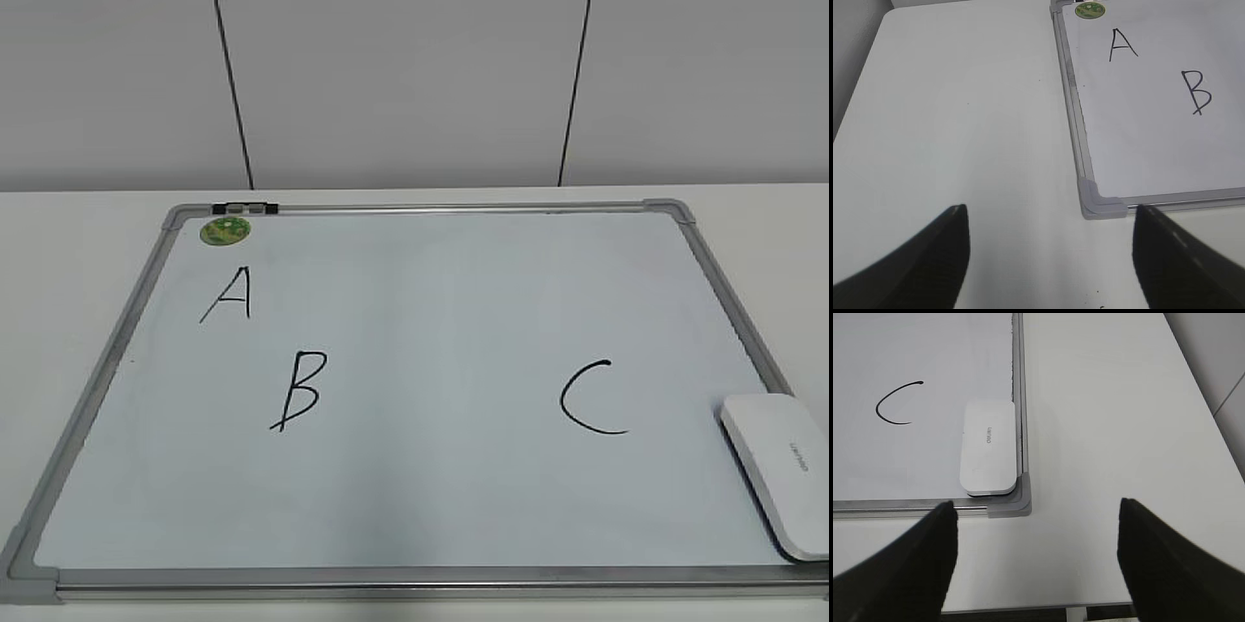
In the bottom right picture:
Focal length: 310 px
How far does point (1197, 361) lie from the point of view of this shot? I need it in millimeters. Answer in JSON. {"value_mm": 520}
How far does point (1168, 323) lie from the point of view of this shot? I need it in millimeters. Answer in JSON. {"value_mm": 589}
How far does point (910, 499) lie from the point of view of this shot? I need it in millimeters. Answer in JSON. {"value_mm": 348}
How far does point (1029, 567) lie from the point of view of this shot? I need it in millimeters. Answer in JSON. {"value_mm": 320}
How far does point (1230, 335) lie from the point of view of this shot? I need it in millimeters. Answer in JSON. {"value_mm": 436}
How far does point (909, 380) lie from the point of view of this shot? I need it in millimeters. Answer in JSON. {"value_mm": 455}
